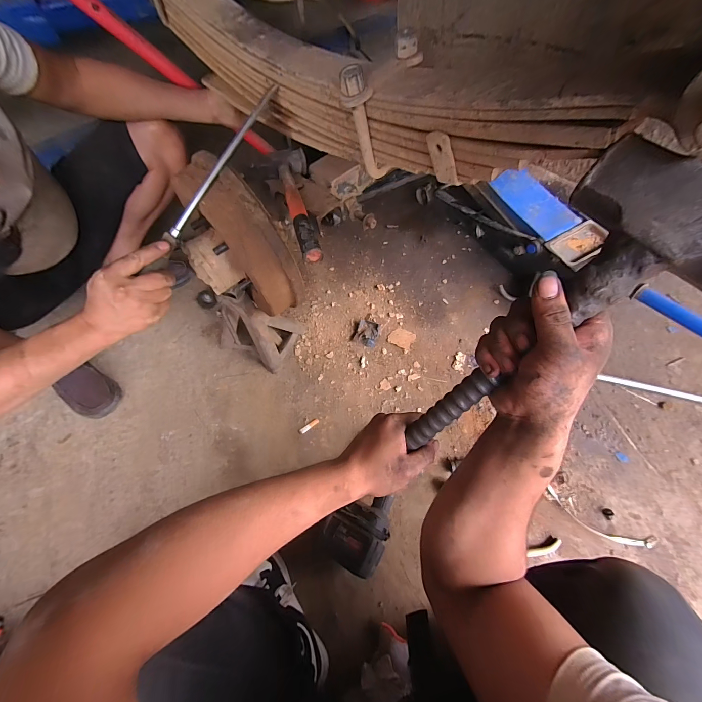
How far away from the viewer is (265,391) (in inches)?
31.63

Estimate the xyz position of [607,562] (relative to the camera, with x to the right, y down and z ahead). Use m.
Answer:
(0.263, 0.216, 0.317)

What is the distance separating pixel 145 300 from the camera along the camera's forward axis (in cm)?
43.4

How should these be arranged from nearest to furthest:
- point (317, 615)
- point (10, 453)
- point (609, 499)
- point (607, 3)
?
point (607, 3) < point (317, 615) < point (609, 499) < point (10, 453)

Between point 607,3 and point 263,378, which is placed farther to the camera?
point 263,378

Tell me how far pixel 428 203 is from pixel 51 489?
4.232ft

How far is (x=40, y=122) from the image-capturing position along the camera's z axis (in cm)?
128.9

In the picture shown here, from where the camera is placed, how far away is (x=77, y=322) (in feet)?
1.417

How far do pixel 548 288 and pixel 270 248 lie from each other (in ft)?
1.334

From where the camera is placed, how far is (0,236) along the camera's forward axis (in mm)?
360

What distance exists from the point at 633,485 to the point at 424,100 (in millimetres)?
834

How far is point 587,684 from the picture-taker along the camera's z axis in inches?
8.60

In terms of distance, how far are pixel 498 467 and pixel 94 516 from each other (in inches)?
33.30

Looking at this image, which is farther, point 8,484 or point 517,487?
point 8,484

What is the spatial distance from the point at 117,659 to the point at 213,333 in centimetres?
77.7

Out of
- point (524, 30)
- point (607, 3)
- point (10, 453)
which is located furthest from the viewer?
point (10, 453)

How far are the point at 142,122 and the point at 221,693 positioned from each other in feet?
3.101

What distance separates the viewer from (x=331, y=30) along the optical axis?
26.88 inches

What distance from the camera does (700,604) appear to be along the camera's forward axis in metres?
0.565

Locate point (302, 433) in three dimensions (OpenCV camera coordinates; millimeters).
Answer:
(-119, 201, 757)

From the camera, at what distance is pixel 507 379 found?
10.00 inches

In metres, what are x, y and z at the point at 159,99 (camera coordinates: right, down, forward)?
(-0.404, -0.529, 0.653)

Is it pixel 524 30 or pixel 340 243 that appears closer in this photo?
pixel 524 30
